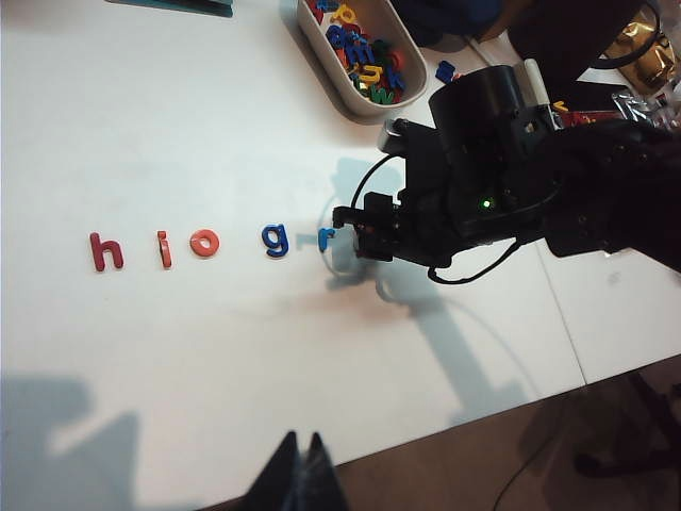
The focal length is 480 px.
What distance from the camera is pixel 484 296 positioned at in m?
0.559

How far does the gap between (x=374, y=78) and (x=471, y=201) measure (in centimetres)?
29.6

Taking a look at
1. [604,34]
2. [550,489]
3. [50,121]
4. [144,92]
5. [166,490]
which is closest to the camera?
[166,490]

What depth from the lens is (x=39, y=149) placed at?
0.403 metres

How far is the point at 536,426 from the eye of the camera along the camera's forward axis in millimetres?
1440

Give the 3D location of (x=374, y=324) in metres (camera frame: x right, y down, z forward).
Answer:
(0.024, 0.067, 0.482)

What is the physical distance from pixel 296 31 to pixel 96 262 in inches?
14.07

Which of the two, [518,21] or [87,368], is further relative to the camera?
[518,21]

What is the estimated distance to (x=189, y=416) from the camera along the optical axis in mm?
382

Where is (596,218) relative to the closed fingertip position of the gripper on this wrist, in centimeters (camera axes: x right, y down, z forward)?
(14.1, -5.8, 16.4)

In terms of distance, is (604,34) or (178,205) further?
(604,34)

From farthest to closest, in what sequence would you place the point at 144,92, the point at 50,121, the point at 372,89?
the point at 372,89, the point at 144,92, the point at 50,121

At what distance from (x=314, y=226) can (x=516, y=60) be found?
0.481 meters

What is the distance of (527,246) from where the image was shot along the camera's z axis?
618 mm

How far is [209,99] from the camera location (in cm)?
49.1

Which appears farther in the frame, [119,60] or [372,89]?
[372,89]

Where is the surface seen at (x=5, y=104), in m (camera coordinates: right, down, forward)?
(-0.288, -0.127, 0.404)

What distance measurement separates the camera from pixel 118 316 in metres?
0.385

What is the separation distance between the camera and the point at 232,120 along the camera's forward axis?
0.494m

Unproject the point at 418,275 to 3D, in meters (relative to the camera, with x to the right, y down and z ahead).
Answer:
(0.076, 0.020, 0.528)

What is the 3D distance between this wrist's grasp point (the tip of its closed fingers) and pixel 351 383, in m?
0.364

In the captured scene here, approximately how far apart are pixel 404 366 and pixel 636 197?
0.951ft

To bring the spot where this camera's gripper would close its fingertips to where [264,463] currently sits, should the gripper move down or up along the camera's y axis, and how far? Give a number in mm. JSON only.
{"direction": "down", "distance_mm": 130}

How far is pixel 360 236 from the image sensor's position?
42.2cm

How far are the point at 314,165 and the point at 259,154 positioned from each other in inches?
2.38

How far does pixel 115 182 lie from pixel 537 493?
139.4 cm

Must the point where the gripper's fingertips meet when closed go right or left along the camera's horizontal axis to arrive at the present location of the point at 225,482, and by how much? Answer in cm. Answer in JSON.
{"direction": "left", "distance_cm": 8.7}
